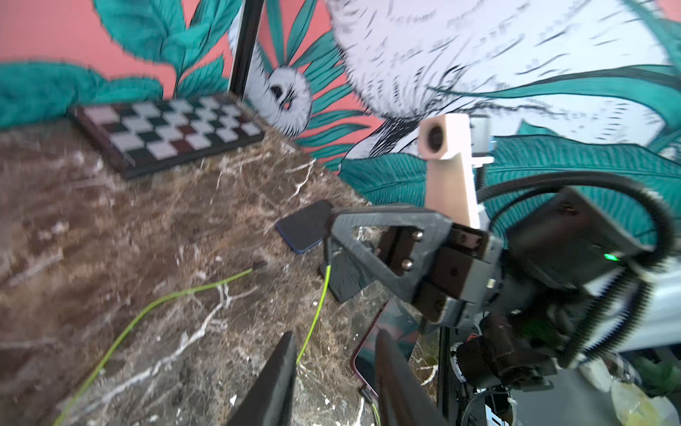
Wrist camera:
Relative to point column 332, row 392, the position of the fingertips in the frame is higher.
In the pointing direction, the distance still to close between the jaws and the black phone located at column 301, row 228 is 322 mm.
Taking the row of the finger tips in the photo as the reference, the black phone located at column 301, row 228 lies above it.
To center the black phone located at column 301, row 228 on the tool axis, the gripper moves 62 mm to the left and 151 mm down.
